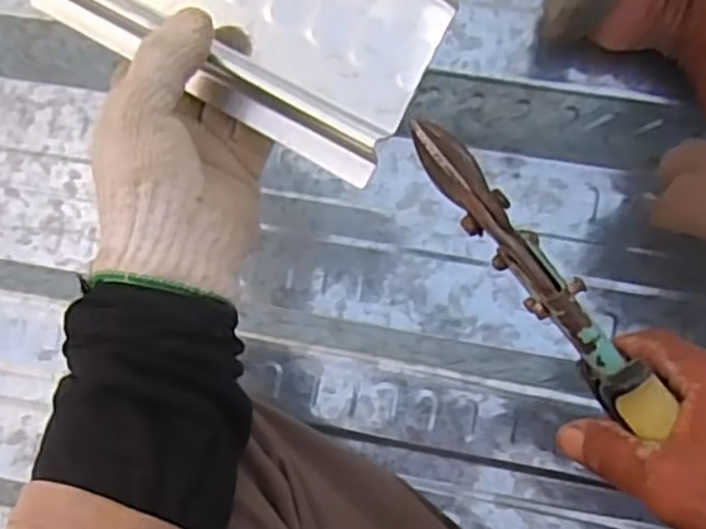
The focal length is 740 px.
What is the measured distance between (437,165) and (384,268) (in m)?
0.19

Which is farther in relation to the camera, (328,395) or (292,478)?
(328,395)

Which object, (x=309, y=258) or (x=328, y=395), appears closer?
(x=328, y=395)

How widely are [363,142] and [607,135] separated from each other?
0.25 meters

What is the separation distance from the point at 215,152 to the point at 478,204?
146 mm

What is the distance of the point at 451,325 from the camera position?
0.54 meters

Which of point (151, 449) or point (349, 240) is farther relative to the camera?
point (349, 240)

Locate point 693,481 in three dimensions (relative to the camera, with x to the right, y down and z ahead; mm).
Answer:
(134, 87, 294)

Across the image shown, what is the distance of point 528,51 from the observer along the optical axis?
523 millimetres

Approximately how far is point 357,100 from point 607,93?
0.22 m

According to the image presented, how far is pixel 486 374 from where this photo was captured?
19.24 inches

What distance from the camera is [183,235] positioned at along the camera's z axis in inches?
13.63

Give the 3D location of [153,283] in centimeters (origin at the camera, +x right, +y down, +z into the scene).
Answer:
(-9.1, 1.0, 33.1)

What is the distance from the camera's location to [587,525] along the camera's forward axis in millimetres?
464

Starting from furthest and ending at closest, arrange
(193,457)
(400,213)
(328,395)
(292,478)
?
(400,213), (328,395), (292,478), (193,457)

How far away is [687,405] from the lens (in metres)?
0.32

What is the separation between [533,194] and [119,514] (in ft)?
1.27

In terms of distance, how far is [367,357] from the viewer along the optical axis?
1.610 ft

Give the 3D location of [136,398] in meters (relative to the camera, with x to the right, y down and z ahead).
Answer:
(-0.093, 0.058, 0.306)

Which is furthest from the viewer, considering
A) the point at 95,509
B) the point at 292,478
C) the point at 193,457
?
the point at 292,478

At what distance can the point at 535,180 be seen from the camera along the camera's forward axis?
557 millimetres

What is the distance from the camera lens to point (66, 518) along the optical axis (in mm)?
276

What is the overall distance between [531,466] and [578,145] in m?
0.23
